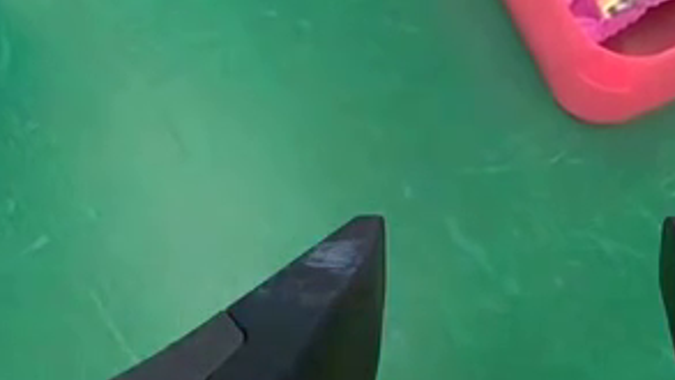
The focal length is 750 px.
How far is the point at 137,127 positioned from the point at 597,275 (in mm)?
164

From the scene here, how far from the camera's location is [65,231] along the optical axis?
0.870 ft

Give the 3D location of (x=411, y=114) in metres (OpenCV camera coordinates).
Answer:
(0.026, -0.027, 0.261)

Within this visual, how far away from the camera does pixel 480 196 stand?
9.80 inches

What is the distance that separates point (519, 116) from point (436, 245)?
5.4 centimetres

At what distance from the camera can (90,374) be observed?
0.25 metres

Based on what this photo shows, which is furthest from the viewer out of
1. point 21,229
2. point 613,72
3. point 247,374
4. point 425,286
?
point 21,229

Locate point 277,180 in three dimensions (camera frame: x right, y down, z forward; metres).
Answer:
(-0.019, -0.004, 0.260)

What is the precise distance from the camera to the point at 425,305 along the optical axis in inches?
9.48

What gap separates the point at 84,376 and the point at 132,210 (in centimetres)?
5.3

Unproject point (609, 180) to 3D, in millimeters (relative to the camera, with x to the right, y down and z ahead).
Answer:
(92, -3, 244)

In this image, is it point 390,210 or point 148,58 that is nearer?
point 390,210

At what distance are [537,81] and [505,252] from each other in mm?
63

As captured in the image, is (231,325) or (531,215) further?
(531,215)

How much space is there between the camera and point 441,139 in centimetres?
25.7

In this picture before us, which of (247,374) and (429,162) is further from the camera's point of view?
(429,162)

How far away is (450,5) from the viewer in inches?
10.70

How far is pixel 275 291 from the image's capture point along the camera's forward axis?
0.268ft

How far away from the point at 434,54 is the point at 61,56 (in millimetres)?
134

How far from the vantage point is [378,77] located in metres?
0.27

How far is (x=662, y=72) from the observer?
7.75 inches

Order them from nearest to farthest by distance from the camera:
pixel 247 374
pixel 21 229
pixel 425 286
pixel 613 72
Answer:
pixel 247 374 < pixel 613 72 < pixel 425 286 < pixel 21 229

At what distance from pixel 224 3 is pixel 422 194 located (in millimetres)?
105
